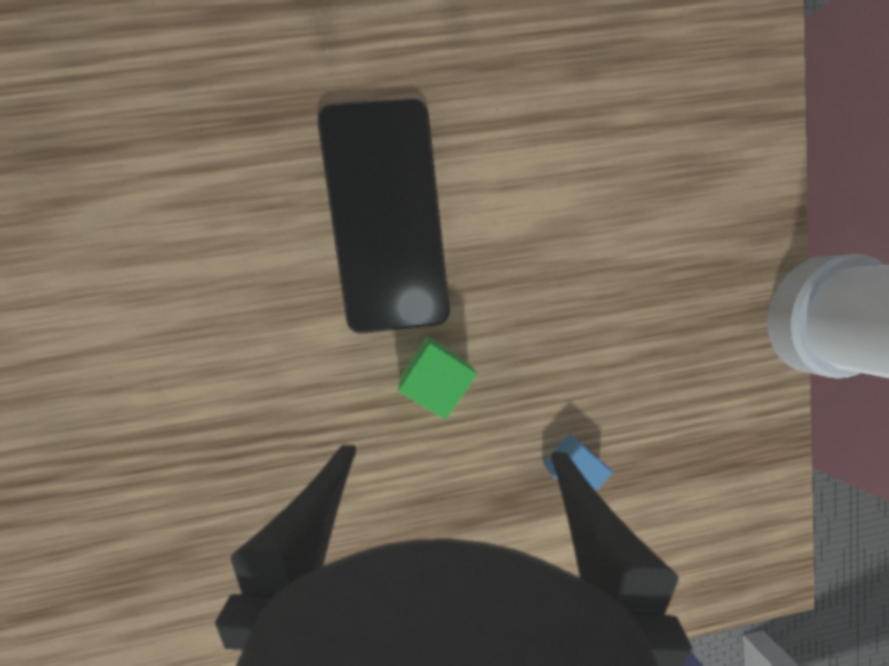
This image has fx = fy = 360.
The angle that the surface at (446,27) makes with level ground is 0 deg.
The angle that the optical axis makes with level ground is 81 deg.
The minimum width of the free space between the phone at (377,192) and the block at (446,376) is 0.007 meters.
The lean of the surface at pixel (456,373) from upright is 90 deg.
